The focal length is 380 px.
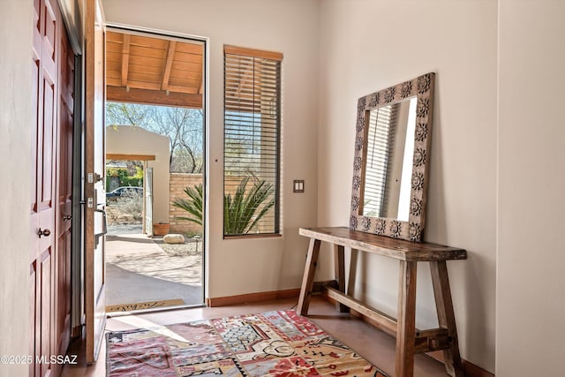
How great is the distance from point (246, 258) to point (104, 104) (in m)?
1.81

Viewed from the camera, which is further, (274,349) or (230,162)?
(230,162)

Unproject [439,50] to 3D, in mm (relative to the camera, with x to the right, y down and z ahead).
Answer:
(1000, -879, 2400)

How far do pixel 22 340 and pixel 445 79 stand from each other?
244 cm

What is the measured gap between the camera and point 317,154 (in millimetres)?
3875

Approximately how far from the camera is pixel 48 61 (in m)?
1.74

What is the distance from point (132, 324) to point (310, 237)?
5.38ft

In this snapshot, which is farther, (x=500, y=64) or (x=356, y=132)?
(x=356, y=132)

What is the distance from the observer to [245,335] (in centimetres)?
273

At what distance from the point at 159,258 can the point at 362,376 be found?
4.87 meters

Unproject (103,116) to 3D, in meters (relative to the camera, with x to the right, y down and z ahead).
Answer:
(-1.39, -0.56, 2.92)

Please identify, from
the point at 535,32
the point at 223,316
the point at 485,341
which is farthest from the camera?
the point at 223,316

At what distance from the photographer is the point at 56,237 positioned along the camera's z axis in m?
1.98

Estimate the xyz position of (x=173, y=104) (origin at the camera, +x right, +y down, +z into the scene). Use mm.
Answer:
(-1865, -1435, 6434)

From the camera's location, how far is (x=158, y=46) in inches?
211

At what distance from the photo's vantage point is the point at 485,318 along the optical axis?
207 centimetres

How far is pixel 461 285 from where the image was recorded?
2.21m

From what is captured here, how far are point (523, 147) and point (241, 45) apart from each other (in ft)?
8.99

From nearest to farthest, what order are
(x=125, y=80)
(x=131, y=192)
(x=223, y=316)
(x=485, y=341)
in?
(x=485, y=341), (x=223, y=316), (x=125, y=80), (x=131, y=192)

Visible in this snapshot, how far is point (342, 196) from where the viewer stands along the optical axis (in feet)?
11.3

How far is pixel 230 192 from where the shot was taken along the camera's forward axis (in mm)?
3598

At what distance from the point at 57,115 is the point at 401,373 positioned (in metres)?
2.32

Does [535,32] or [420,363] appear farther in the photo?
[420,363]
